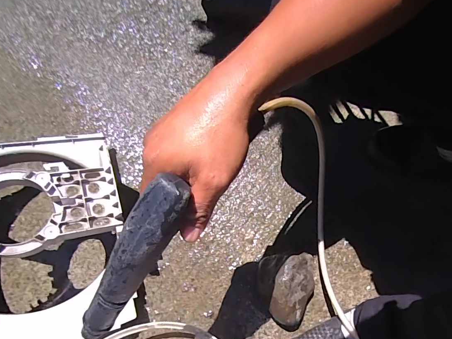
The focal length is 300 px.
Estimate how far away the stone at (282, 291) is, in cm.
57.1
